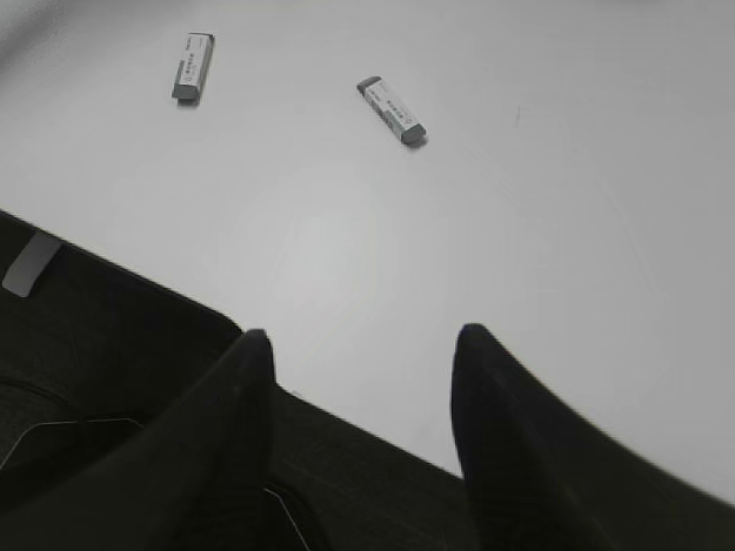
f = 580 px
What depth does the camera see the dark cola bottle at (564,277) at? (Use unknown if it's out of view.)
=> unknown
Given 20 centimetres, is the point at (568,230) nearer the camera than that? Answer yes or no.
=> No.
Let me check the distance from the point at (713,409) to the point at (265,146).
=> The distance separating the point at (713,409) and the point at (265,146) is roughly 31.1 centimetres.
What's the spatial distance between the point at (709,194) and the loose erasers at (194,65)? (Use unknown if it's out of view.)
=> The Euclidean distance from the point at (709,194) to the loose erasers at (194,65) measures 35.3 centimetres.
